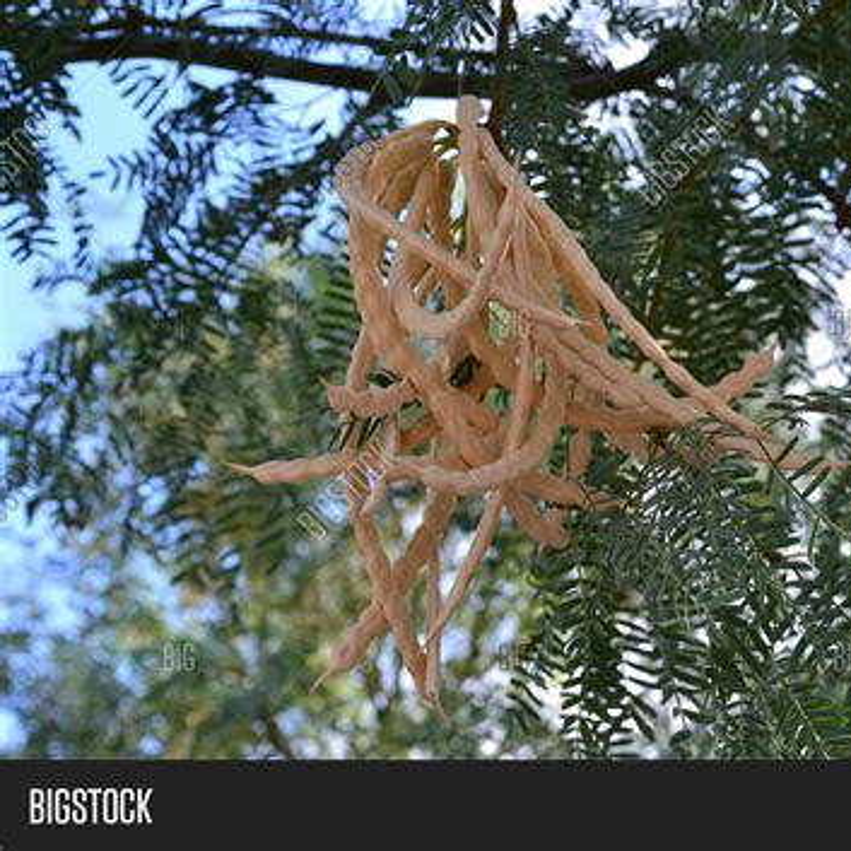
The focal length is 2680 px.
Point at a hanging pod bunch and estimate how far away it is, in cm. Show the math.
Position in the image: (519, 367)
Opposite edges: (432, 700), (476, 102)
Apparent size = √((476 − 432)² + (700 − 102)²) = 600 px
True size ≈ 22.0 cm
Distance from the camera = focal length × true size ÷ apparent size = 2680 × 22.0 ÷ 600 = 98.3 cm
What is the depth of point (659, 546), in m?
0.97
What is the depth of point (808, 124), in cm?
142.8
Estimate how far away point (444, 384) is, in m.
0.98
